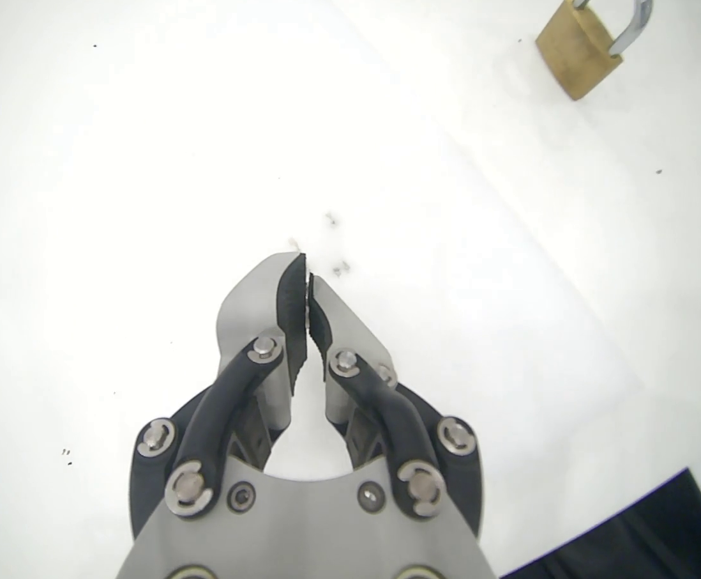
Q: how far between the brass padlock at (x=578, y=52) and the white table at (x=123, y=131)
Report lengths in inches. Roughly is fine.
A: My estimate is 11 in.
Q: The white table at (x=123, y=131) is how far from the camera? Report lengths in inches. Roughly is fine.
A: Depth: 7 in.
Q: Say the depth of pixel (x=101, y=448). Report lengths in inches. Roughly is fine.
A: Depth: 7 in.
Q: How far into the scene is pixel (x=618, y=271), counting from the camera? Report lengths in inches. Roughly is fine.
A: That's 7 in.
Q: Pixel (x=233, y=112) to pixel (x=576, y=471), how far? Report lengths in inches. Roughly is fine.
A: Roughly 11 in in a straight line.
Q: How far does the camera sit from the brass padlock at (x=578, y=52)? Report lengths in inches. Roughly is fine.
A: I'd say 6 in.
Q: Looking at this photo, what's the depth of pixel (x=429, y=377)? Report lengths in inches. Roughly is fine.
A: Roughly 7 in.
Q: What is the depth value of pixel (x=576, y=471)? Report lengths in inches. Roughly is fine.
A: About 7 in from the camera.
